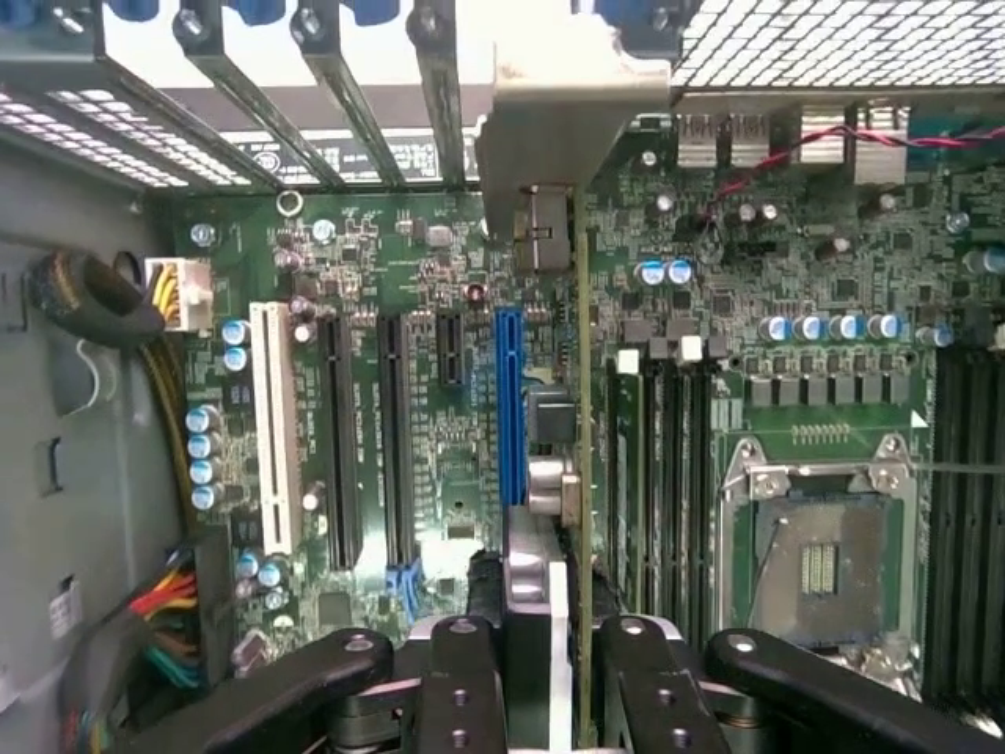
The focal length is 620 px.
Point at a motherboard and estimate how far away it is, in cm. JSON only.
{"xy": [385, 388], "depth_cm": 21.7}
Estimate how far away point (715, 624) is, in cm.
23.3
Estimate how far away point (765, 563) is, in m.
0.231
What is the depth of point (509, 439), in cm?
21.7
